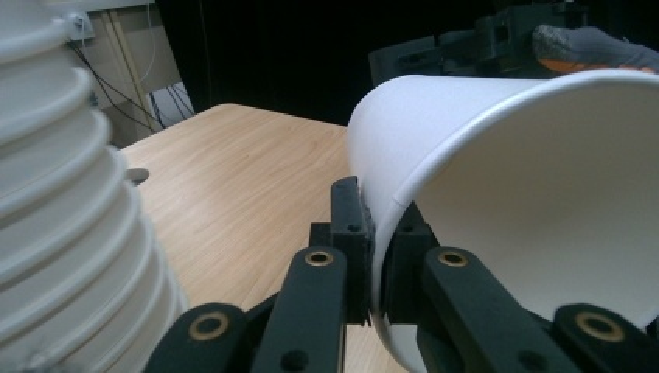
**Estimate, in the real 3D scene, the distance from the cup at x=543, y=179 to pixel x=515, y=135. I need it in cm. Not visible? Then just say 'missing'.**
2.2

